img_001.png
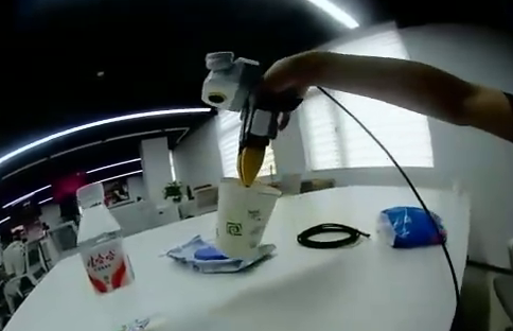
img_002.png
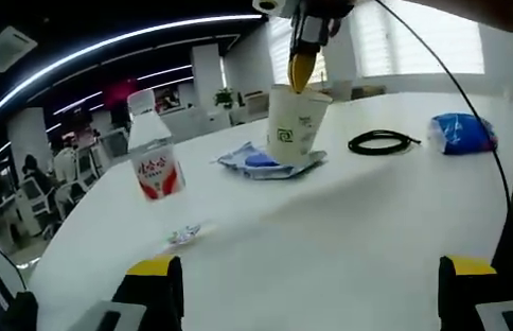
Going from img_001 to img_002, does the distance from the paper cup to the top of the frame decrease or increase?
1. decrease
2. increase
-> 1.
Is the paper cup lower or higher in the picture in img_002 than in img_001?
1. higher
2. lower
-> 1.
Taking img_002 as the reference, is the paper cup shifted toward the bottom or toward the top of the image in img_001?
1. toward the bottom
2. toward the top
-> 1.
